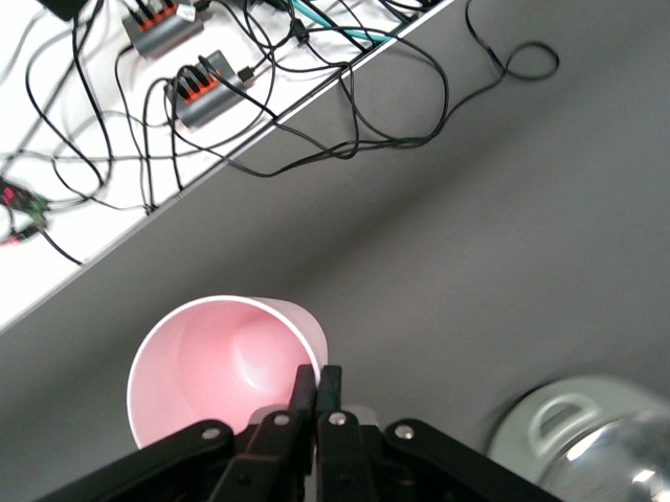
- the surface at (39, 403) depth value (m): 0.539
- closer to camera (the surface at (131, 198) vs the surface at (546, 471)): surface at (546, 471)
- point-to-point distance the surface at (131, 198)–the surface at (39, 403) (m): 0.302
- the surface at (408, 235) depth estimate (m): 0.527
